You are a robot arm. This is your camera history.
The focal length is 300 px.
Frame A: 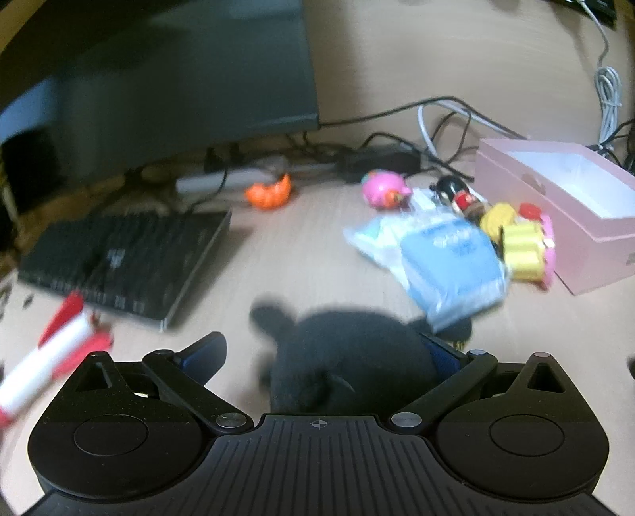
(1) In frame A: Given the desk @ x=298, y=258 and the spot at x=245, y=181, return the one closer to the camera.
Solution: The desk @ x=298, y=258.
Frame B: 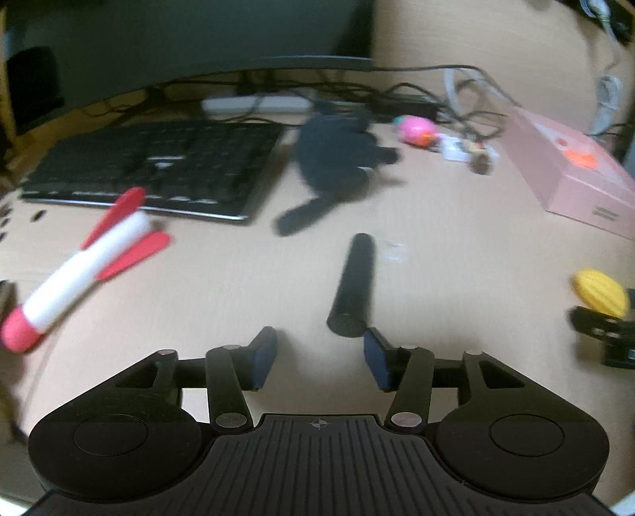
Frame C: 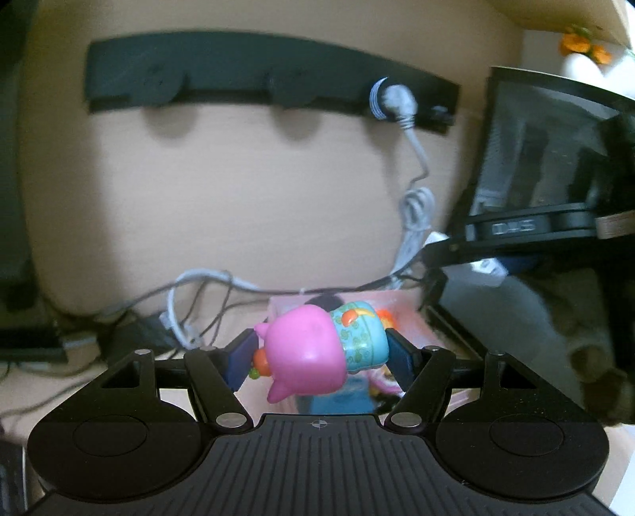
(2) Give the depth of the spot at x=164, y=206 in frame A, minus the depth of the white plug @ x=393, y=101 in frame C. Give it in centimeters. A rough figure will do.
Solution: 8 centimetres.
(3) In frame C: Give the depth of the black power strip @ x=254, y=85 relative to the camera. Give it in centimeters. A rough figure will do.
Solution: 28 centimetres.
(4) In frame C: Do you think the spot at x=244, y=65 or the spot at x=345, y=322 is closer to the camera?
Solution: The spot at x=345, y=322.
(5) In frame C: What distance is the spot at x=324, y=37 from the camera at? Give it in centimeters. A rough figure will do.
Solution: 29 centimetres.
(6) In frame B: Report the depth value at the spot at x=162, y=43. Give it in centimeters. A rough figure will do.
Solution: 28 centimetres.
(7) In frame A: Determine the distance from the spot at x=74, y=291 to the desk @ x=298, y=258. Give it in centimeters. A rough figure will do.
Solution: 25 centimetres.
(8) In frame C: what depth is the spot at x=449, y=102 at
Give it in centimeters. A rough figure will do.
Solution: 38 centimetres.
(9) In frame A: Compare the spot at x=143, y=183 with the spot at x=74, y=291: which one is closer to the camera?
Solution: The spot at x=74, y=291.
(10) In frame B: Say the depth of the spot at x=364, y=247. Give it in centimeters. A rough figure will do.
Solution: 21 centimetres.
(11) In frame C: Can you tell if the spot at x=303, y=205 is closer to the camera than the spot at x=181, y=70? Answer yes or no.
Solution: No.
